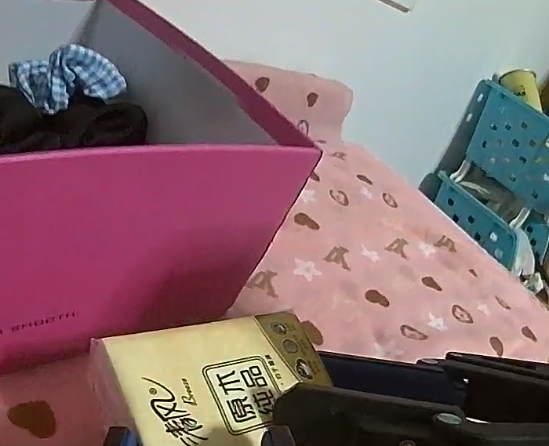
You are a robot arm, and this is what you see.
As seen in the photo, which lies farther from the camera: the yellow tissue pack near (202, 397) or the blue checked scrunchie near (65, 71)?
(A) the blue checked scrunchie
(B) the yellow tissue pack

(A)

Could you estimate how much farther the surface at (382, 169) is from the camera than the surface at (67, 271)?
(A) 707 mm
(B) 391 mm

(B)

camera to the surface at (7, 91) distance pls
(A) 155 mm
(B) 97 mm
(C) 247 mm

(C)

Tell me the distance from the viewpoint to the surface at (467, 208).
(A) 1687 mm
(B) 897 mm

(B)

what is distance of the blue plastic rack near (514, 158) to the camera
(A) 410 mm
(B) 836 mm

(B)

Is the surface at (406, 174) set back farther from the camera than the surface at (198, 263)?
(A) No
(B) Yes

(B)

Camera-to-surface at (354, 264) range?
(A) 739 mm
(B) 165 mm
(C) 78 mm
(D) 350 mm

(D)

